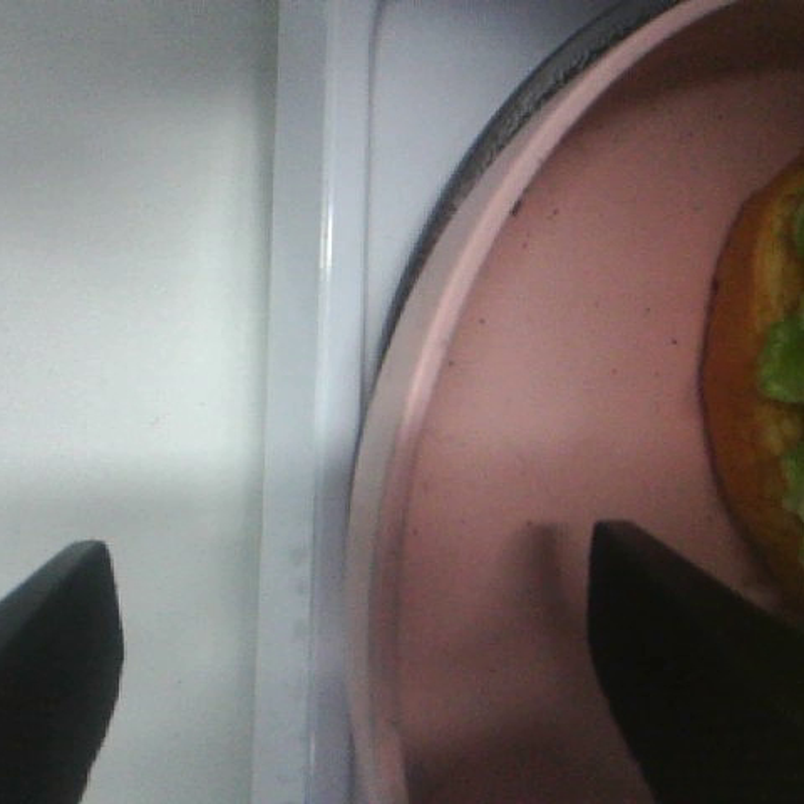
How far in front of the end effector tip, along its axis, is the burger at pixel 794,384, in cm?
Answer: 1.5 cm
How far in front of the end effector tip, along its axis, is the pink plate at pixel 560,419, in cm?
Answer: 3.1 cm
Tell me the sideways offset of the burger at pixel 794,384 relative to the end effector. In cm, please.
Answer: Right 6.8 cm
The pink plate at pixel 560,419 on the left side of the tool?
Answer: No
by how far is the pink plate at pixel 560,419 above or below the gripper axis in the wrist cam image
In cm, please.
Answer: Up 1.2 cm
